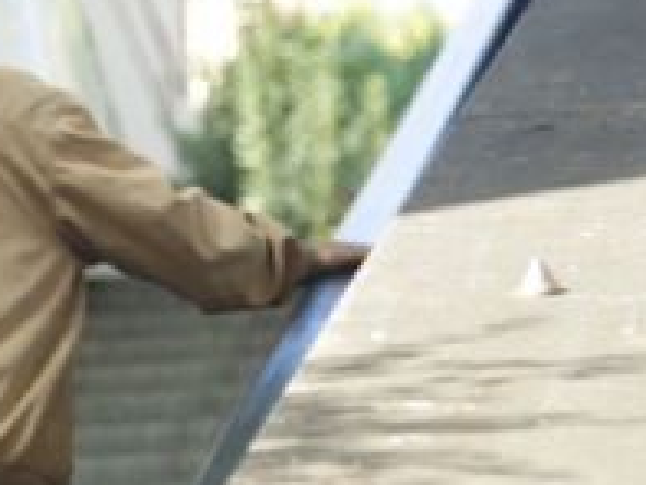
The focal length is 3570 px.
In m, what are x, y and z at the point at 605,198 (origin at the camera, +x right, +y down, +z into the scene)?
(0.42, -0.07, 5.41)

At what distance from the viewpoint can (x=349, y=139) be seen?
22.3 metres

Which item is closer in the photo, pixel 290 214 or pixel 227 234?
pixel 227 234

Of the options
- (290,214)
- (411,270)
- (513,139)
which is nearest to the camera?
(411,270)

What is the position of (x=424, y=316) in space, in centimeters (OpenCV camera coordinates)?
(13, 10, 472)

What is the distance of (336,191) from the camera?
71.7 feet

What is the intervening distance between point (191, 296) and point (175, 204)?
18 centimetres

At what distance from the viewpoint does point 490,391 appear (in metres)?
4.36

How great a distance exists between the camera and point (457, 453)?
4.11 m

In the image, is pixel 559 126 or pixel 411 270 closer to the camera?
pixel 411 270

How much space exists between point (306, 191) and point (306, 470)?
17.7 m

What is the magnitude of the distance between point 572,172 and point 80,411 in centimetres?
372

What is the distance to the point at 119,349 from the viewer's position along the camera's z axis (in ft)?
32.0

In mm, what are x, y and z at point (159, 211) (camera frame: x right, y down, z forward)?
(-235, -44, 5118)

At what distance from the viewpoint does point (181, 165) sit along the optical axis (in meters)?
23.0

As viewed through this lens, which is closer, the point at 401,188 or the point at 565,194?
the point at 565,194

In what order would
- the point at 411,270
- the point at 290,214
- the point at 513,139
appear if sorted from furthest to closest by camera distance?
the point at 290,214, the point at 513,139, the point at 411,270

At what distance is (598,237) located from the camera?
517 centimetres

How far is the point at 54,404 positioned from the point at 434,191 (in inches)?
36.0

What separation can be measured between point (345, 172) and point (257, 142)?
579 mm

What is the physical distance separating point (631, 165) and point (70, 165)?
3.45ft

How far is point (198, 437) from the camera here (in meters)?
8.99

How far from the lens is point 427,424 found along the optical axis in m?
4.21
